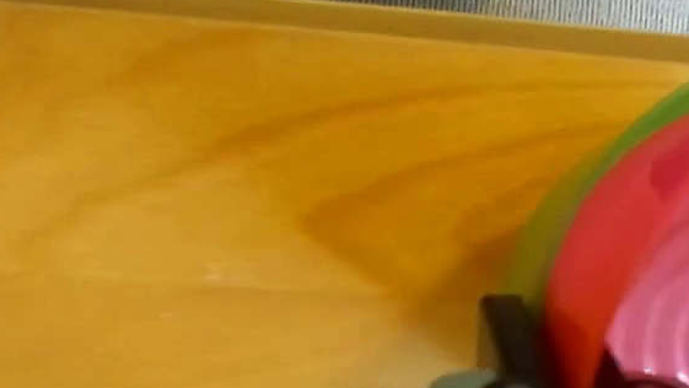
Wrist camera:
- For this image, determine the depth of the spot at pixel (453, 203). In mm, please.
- 240 millimeters
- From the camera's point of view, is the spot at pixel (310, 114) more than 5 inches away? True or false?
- true
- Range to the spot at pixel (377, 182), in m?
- 0.238 meters
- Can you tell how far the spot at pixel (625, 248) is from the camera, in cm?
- 14.3 centimeters
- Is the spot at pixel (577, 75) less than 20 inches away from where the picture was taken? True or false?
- true
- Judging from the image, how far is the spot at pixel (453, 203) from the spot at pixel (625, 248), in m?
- 0.099 meters
